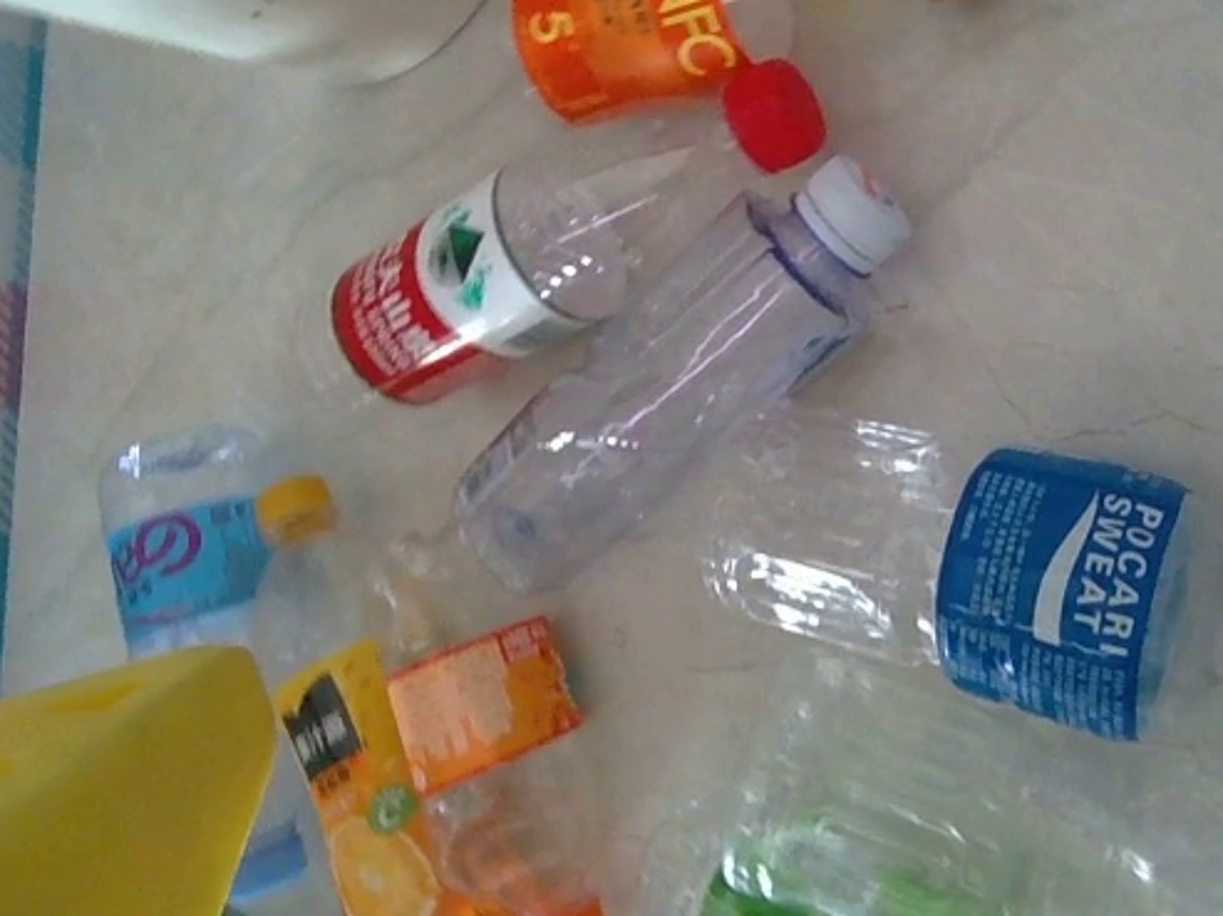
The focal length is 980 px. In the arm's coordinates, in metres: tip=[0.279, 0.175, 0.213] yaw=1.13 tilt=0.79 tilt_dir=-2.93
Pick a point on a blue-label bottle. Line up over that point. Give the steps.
Blue-label bottle: at (1045, 582)
Going straight down, the gripper lands at: (1086, 559)
Offset right in the picture ~ -0.009 m
Offset up in the picture ~ -0.004 m
Picture right, in the arm's axes = (cos(yaw), sin(yaw)) = (cos(1.13), sin(1.13)) = (0.427, 0.904)
Picture up, in the arm's axes = (-sin(yaw), cos(yaw)) = (-0.904, 0.427)
Move = offset right * picture right + offset up * picture up = -0.009 * (0.427, 0.904) + (-0.004) * (-0.904, 0.427) = (0.000, -0.010) m
New position = tip + move = (0.279, 0.175) + (0.000, -0.010) = (0.279, 0.165) m
Length of the move = sqrt(0.000**2 + (-0.010)**2) = 0.010 m
Lined up before moving (within 0.02 m)? 0.010 < 0.02, so yes
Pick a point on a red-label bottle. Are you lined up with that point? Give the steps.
Red-label bottle: at (425, 301)
Going straight down, the gripper lands at: (1086, 559)
Offset right in the picture ~ -0.213 m
Offset up in the picture ~ 0.076 m
Picture right, in the arm's axes = (cos(yaw), sin(yaw)) = (cos(1.13), sin(1.13)) = (0.427, 0.904)
Picture up, in the arm's axes = (-sin(yaw), cos(yaw)) = (-0.904, 0.427)
Move = offset right * picture right + offset up * picture up = -0.213 * (0.427, 0.904) + 0.076 * (-0.904, 0.427) = (-0.160, -0.160) m
New position = tip + move = (0.279, 0.175) + (-0.160, -0.160) = (0.119, 0.015) m
Length of the move = sqrt((-0.160)**2 + (-0.160)**2) = 0.226 m
Lined up (within 0.02 m)? 0.226 >= 0.02, so no
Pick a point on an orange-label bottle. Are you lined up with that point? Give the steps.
Orange-label bottle: at (618, 3)
Going straight down, the gripper lands at: (1086, 559)
Offset right in the picture ~ -0.129 m
Offset up in the picture ~ 0.161 m
Picture right, in the arm's axes = (cos(yaw), sin(yaw)) = (cos(1.13), sin(1.13)) = (0.427, 0.904)
Picture up, in the arm's axes = (-sin(yaw), cos(yaw)) = (-0.904, 0.427)
Move = offset right * picture right + offset up * picture up = -0.129 * (0.427, 0.904) + 0.161 * (-0.904, 0.427) = (-0.201, -0.048) m
New position = tip + move = (0.279, 0.175) + (-0.201, -0.048) = (0.078, 0.127) m
Length of the move = sqrt((-0.201)**2 + (-0.048)**2) = 0.207 m
Lined up (within 0.02 m)? 0.207 >= 0.02, so no
